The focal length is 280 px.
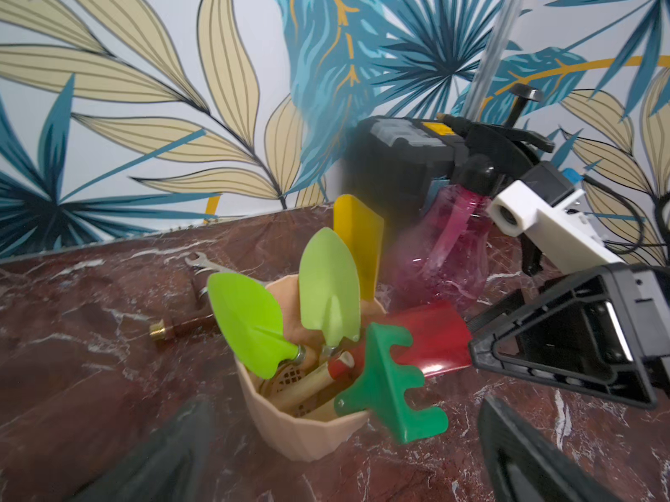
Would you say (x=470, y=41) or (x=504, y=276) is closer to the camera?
(x=504, y=276)

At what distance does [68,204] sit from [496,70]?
92.3 centimetres

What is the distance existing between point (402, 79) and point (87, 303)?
668mm

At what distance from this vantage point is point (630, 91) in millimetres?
515

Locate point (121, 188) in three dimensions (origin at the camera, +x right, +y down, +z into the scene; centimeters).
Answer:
(-32.6, -9.0, 43.9)

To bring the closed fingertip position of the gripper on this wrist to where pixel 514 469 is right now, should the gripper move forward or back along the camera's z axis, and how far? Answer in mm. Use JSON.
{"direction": "back", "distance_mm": 17}

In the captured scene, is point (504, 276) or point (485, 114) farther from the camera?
point (485, 114)

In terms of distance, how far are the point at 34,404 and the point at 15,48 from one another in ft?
1.147

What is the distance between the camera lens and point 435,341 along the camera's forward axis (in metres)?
0.225

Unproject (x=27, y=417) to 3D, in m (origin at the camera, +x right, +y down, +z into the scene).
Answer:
(-0.282, 0.143, 0.267)

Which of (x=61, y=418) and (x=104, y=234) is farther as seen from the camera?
(x=104, y=234)

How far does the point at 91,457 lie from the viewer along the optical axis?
0.253m

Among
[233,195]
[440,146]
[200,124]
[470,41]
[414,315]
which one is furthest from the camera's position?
[470,41]

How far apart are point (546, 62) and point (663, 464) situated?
2.308 feet

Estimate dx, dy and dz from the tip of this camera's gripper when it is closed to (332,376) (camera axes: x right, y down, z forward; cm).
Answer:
(-0.5, 5.0, 14.3)

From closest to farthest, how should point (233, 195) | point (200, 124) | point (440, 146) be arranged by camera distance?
point (200, 124)
point (440, 146)
point (233, 195)

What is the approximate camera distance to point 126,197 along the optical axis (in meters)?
0.449

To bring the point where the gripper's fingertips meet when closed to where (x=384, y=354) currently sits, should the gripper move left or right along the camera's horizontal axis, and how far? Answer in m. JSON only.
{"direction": "right", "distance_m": 0.032}

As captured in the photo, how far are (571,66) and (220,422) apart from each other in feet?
2.836

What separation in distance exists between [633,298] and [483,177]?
0.704ft

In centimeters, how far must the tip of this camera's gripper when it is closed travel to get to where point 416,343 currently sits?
14.4

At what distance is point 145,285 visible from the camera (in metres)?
0.396

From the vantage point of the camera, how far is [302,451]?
232 millimetres

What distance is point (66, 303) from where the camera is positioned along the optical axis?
13.99 inches

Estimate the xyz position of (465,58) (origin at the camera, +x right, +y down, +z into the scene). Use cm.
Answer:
(32.2, -44.3, 67.9)

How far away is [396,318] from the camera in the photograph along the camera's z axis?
0.813ft

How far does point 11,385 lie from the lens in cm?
28.3
